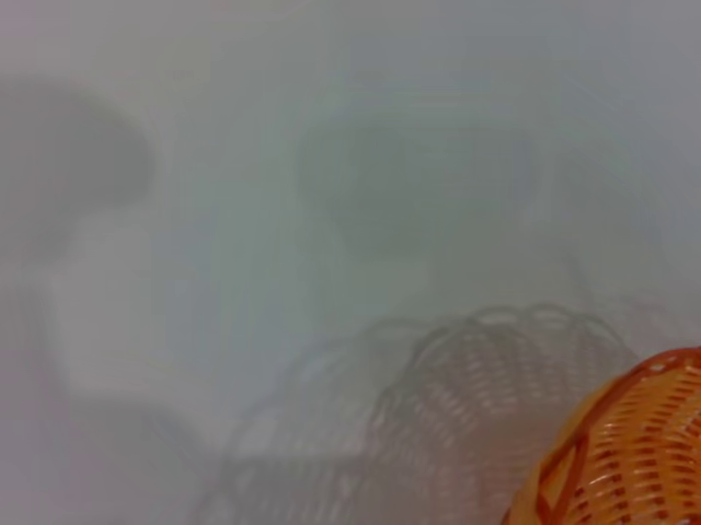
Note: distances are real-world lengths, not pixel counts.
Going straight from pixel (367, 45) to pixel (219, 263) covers 4.2 inches.
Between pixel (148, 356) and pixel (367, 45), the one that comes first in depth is pixel (148, 356).
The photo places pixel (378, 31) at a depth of 10.2 inches.
